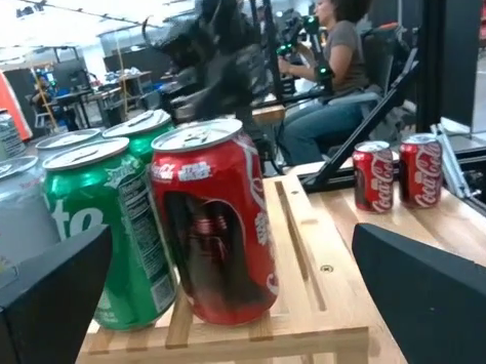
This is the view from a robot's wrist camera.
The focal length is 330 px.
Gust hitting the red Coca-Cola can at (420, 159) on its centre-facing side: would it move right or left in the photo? right
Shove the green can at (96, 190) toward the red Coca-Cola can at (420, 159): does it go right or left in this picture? right
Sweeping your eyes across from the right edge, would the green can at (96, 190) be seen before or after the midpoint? after
